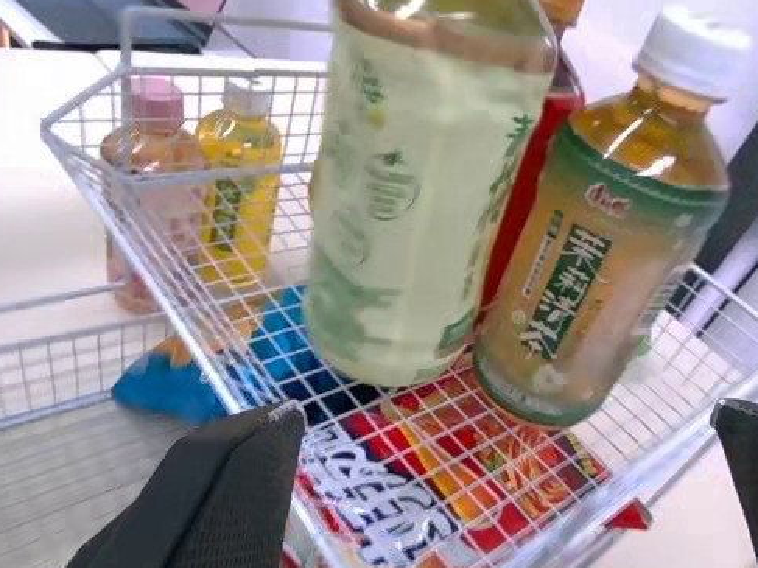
### How much is the distance from the small yellow bottle at (237, 134) to the pink cap at (157, 98)?
(A) 5.2 inches (B) 2.5 inches
(B) 2.5 inches

### Is the small yellow bottle at (237, 134) farther from the camera than the pink cap at (157, 98), or is it the other way around?
(A) the small yellow bottle (B) the pink cap
(A) the small yellow bottle

### Find the true width of the white cap at (690, 52).
(A) 1.1 inches (B) 1.6 inches
(A) 1.1 inches

